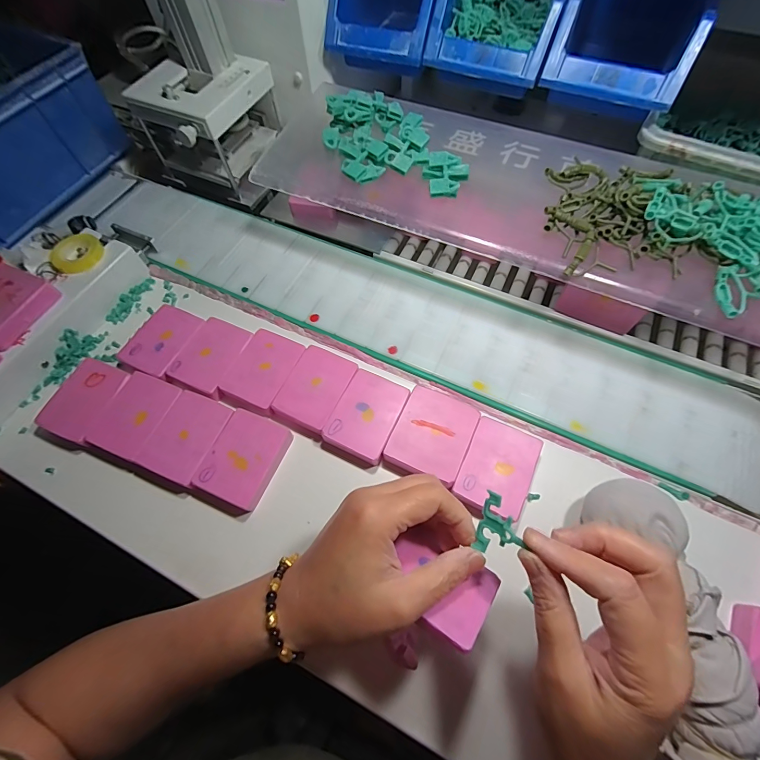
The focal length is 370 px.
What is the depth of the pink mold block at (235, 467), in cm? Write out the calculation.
Opposite edges: (266, 417), (220, 502)
Actual size ~ 8.8 cm
Size in the image = sqrt((266 - 220)**2 + (502 - 417)**2) = 97 px
Depth = focal length * actual size / size in the image = 370 * 8.8 / 97 = 33.6 cm
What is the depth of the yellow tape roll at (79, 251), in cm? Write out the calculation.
Opposite edges: (49, 253), (104, 253)
Actual size ~ 6.1 cm
Size in the image = 104 - 49 = 55 px
Depth = focal length * actual size / size in the image = 370 * 6.1 / 55 = 41.0 cm
